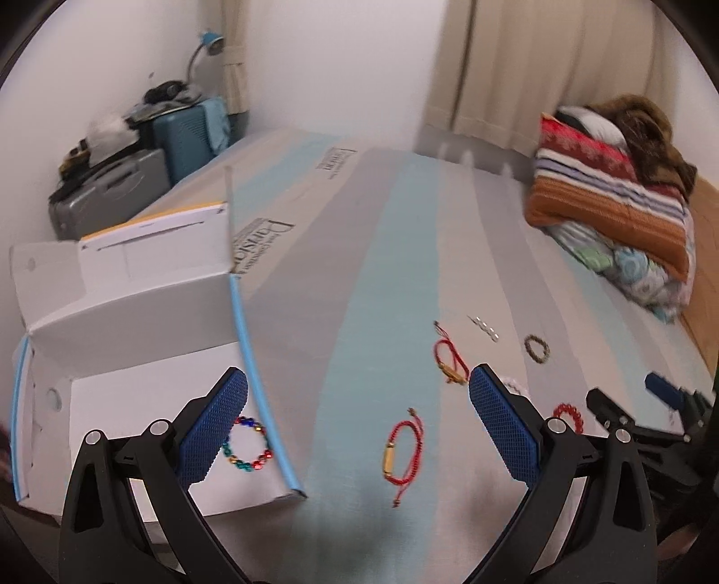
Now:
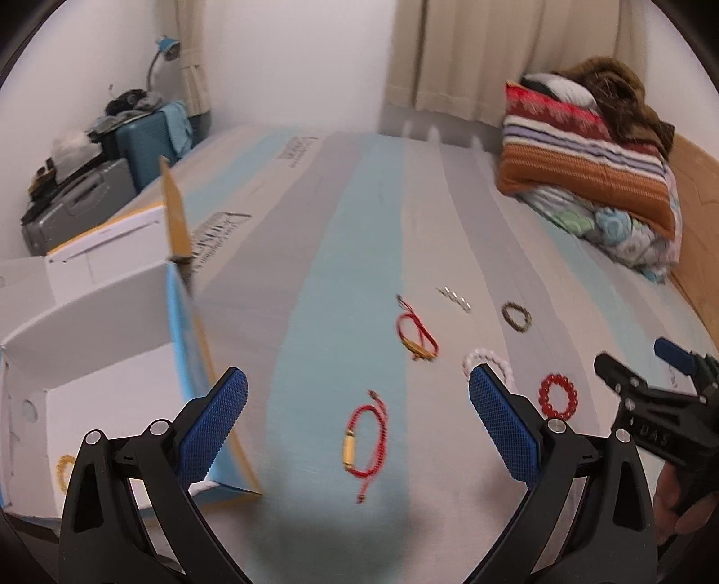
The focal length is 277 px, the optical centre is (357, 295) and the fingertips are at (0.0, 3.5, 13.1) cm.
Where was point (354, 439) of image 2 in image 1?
[394, 450]
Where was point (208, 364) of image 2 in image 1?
[259, 373]
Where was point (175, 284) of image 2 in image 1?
[239, 296]
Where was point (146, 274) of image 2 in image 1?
[206, 282]
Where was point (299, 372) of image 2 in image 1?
[346, 386]
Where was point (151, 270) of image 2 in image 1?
[211, 278]
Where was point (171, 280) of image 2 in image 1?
[236, 293]
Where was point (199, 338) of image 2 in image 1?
[253, 349]
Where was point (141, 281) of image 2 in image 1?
[200, 287]
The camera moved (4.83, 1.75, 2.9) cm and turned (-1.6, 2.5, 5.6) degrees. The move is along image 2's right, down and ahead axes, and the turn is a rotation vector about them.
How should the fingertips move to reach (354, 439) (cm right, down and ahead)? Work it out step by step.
In image 1: (394, 450)
Lens distortion: too large to triangulate
Depth by eye ≈ 25.3 cm
Right of the camera ≈ -0.3 cm
Down from the camera ≈ 14.5 cm
From the fingertips = (right, down, depth) - fingertips = (-0.3, 14.5, 25.3) - (0.0, 3.5, 13.1) = (-0.3, 11.0, 12.2) cm
Is that point where the fingertips would close? no
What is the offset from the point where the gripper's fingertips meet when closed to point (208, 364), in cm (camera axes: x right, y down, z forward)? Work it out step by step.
In image 1: (259, 373)
Lens distortion: too large to triangulate
Depth by eye ≈ 27.6 cm
Right of the camera ≈ -17.1 cm
Down from the camera ≈ 7.8 cm
From the fingertips = (right, down, depth) - fingertips = (-17.1, 7.8, 27.6) - (0.0, 3.5, 13.1) = (-17.1, 4.3, 14.5) cm
Is that point where the fingertips would close? no
